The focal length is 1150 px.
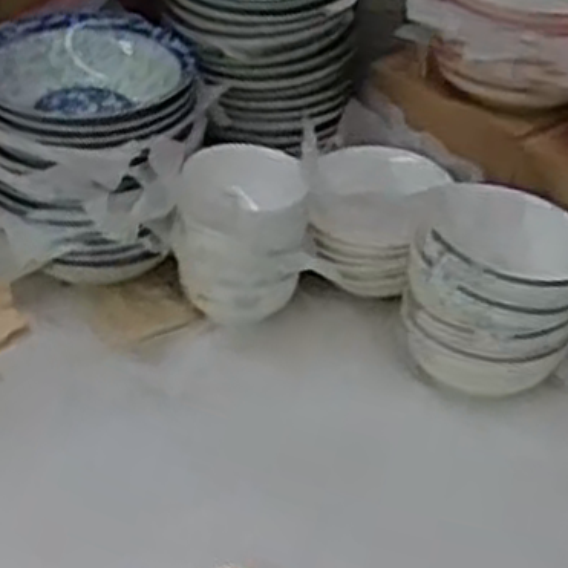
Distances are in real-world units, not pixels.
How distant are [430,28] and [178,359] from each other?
38.3 centimetres

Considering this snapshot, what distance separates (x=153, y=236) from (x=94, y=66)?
189 mm

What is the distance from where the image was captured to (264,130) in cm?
113.7

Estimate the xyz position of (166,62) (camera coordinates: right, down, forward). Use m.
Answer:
(-0.113, -0.211, 1.095)

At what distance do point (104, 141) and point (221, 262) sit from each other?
14.8cm

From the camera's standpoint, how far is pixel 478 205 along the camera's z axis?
103.8 cm

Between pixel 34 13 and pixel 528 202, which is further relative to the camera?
pixel 34 13

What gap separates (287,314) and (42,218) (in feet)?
0.79

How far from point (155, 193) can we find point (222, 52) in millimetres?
167

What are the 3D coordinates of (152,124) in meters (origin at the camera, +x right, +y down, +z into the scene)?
(-0.115, -0.138, 0.996)

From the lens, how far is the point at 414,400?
1.01 meters

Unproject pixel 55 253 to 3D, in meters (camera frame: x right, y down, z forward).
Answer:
(-0.214, -0.029, 1.066)

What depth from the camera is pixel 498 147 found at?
1.09m

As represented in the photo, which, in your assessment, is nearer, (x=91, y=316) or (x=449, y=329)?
(x=449, y=329)

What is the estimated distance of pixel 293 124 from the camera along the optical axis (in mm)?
1140

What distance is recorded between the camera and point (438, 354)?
1015 mm

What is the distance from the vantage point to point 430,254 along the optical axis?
0.97 metres

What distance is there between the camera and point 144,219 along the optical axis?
1017mm

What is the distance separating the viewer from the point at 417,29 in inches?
43.19

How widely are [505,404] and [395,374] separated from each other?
0.335ft
